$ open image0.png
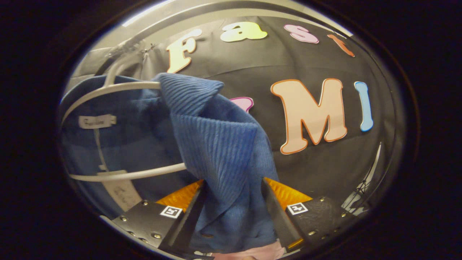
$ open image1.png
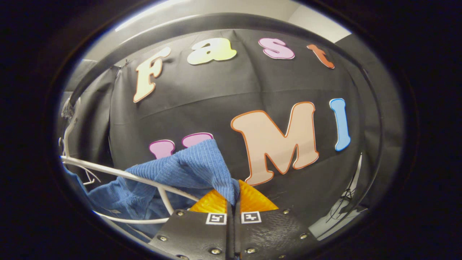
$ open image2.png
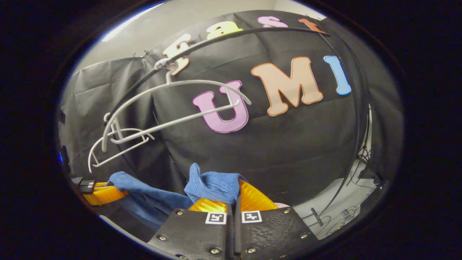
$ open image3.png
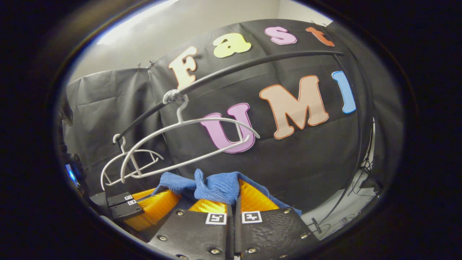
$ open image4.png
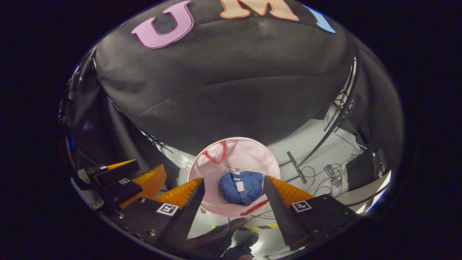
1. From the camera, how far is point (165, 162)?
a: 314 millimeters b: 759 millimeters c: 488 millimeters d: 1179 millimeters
b
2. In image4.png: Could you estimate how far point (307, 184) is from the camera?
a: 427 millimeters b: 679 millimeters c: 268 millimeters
b
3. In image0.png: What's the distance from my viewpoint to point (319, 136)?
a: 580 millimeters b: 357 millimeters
b
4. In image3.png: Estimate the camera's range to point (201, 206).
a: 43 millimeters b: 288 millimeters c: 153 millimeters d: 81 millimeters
d
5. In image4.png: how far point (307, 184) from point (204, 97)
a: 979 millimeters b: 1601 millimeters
a
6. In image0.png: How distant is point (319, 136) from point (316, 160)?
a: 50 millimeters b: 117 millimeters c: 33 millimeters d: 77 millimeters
b
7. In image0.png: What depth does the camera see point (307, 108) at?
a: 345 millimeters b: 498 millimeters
a
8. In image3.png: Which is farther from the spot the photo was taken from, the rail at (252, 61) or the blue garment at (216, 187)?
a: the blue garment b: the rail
b
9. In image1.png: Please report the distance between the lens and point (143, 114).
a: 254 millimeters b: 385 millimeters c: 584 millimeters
b
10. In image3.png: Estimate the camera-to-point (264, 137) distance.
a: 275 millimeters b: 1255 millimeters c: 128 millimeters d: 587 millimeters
d
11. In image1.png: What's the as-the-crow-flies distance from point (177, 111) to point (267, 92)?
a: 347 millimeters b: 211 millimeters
a
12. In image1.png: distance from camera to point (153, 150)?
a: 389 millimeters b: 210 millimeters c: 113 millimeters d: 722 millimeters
a
